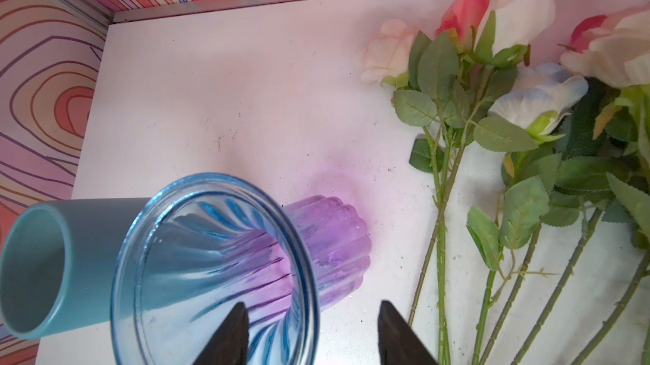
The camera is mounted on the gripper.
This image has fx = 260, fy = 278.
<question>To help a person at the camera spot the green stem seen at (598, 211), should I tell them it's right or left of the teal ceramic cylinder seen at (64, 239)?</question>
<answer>Right</answer>
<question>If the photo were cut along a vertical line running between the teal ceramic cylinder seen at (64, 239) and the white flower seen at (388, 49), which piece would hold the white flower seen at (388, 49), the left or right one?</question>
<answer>Right</answer>
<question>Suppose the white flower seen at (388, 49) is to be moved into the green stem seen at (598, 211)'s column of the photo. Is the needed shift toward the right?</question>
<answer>Yes</answer>
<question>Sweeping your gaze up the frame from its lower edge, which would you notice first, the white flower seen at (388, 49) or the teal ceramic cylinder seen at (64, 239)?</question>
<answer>The teal ceramic cylinder</answer>
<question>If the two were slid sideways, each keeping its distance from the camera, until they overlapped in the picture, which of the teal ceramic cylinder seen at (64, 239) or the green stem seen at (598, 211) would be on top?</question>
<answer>The teal ceramic cylinder</answer>
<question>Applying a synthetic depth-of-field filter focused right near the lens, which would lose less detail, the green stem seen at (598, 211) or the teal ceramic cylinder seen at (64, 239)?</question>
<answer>The teal ceramic cylinder</answer>
